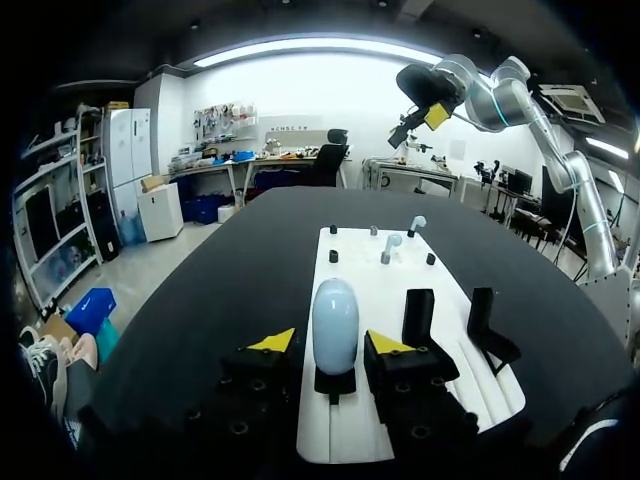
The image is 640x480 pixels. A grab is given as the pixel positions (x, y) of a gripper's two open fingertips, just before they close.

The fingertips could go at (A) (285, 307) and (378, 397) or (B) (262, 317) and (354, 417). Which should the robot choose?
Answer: A

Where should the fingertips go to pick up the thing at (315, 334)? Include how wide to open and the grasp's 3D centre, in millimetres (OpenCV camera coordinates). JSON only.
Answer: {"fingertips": [[292, 345], [374, 347]], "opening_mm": 44, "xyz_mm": [0, 51, 104]}

